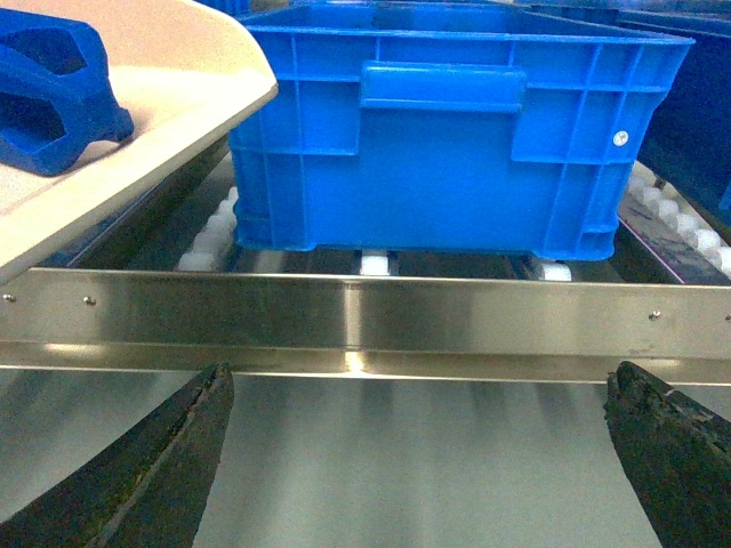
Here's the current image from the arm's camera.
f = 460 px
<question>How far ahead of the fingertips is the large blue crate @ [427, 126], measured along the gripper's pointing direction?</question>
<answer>About 25.0 cm.</answer>
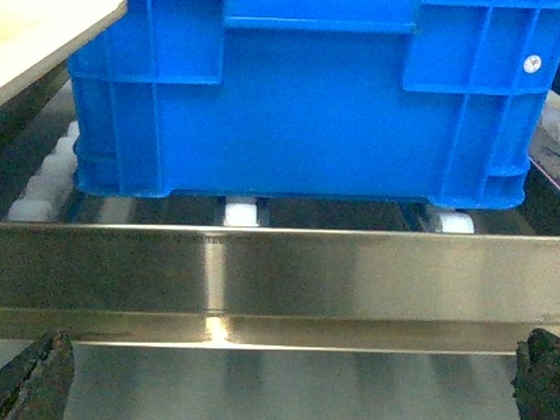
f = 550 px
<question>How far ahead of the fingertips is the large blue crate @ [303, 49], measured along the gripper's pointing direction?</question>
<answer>About 24.6 cm.</answer>
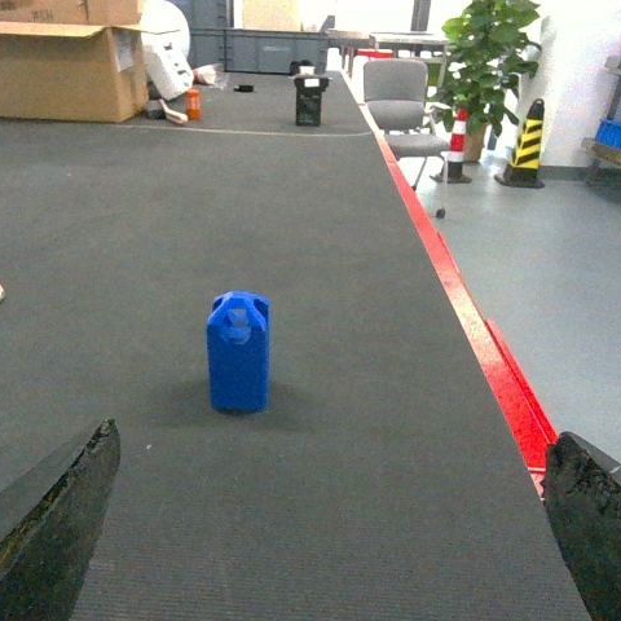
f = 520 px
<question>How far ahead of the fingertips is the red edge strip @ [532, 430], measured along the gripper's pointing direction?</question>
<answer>About 24.3 cm.</answer>
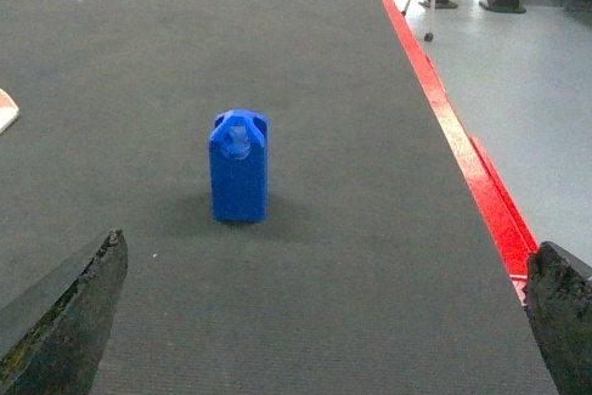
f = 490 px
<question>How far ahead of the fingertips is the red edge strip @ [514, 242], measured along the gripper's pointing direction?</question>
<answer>About 24.0 cm.</answer>
